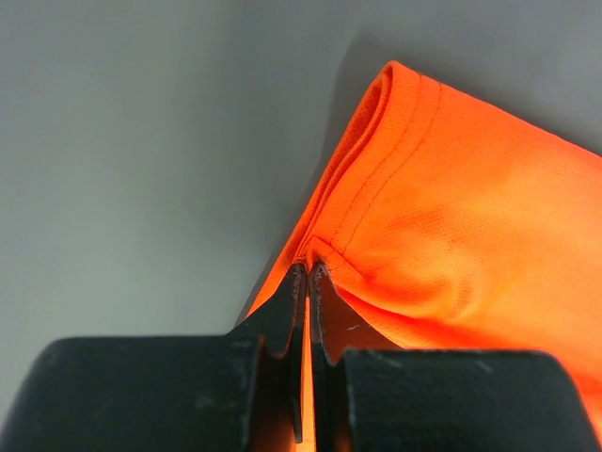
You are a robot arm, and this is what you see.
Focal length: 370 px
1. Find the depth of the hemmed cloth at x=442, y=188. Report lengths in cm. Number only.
13.1
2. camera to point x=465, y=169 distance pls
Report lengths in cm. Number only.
12.6
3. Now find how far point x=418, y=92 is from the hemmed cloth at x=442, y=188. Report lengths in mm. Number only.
36
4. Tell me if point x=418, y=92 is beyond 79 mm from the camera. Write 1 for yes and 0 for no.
1
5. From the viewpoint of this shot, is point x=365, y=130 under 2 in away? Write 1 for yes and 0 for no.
0
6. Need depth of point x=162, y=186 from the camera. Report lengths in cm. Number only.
14.0
